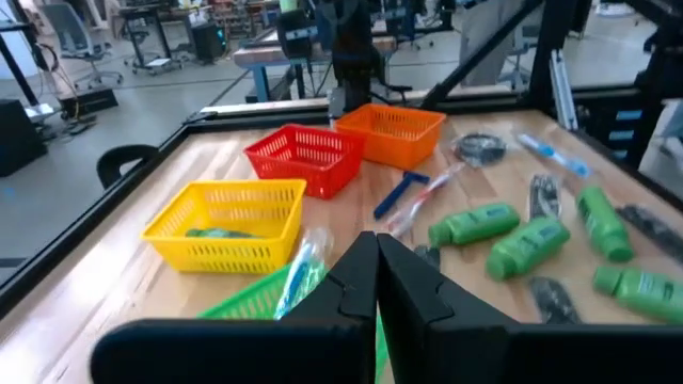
Tell me the depth offset from the yellow basket near (229, 218) to pixel (93, 131).
about 268.0 cm
Is it pixel (418, 176) or pixel (240, 248) that's farther from the camera?
pixel (418, 176)
Can you tell how much farther the camera is from pixel (435, 154) than from pixel (507, 236)?
about 20.9 cm
I'd like to know which is nearer the camera: pixel (398, 182) or pixel (555, 131).
pixel (398, 182)
Tell me the distance between pixel (93, 131) and the yellow basket near (229, 218).
about 347.9 cm
